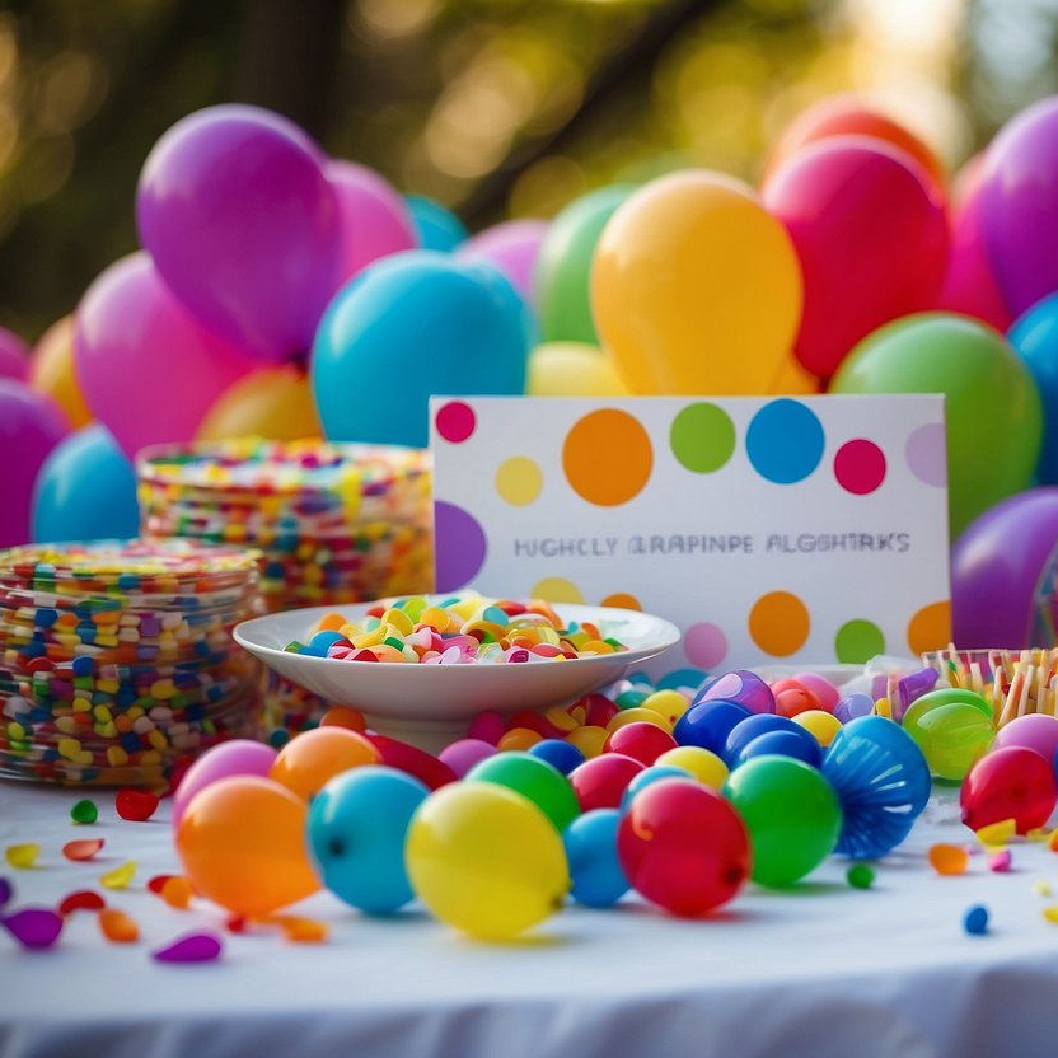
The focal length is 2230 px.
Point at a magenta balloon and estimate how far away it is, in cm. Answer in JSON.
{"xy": [243, 225], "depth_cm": 212.6}
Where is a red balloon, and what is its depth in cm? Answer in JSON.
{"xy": [856, 240], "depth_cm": 219.5}
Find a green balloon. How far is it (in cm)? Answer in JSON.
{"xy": [969, 401], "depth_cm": 208.0}
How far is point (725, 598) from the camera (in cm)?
190.1
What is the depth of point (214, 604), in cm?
173.6
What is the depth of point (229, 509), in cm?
189.6
